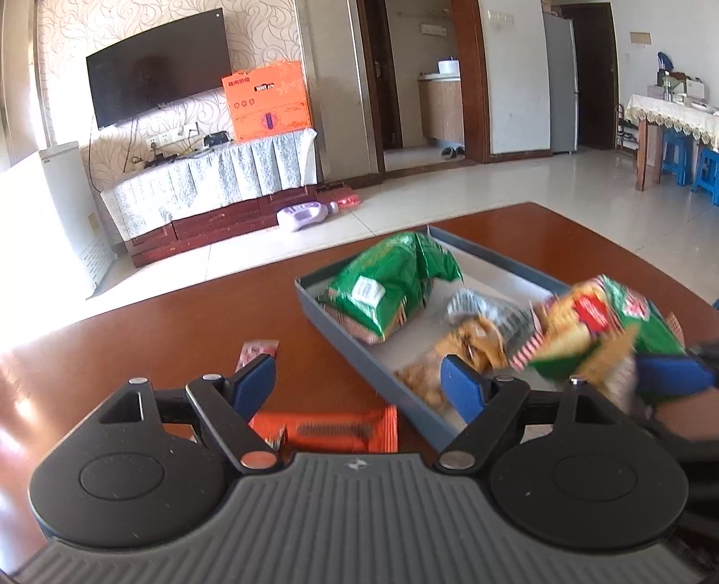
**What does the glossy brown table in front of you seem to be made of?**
It seems to be made of polished wood.

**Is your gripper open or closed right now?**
My gripper is open, with its two fingertips held apart.

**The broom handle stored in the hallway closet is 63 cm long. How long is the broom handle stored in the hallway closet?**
The broom handle is 63 cm long.

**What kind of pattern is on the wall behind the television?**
The wall has a swirling, curving leaf-like pattern.

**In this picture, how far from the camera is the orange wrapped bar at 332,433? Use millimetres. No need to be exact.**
approx. 203 millimeters

